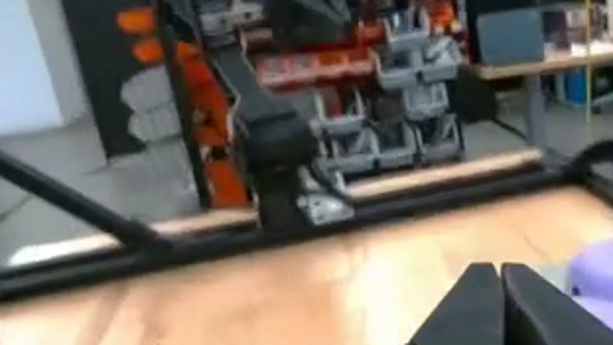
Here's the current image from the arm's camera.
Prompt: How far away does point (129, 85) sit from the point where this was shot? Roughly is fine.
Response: From the lens, point (129, 85) is about 109 inches away.

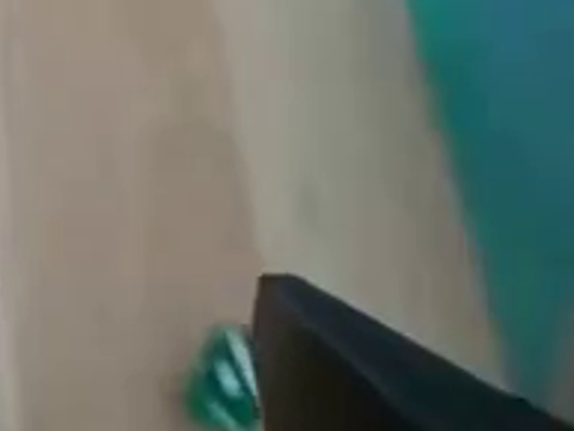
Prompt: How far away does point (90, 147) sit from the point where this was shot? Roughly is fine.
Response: From the lens, point (90, 147) is about 7 inches away.

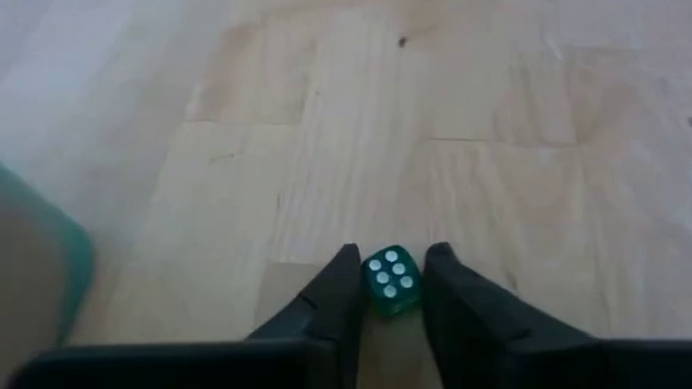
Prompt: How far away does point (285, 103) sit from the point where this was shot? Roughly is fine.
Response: From the lens, point (285, 103) is about 4 inches away.

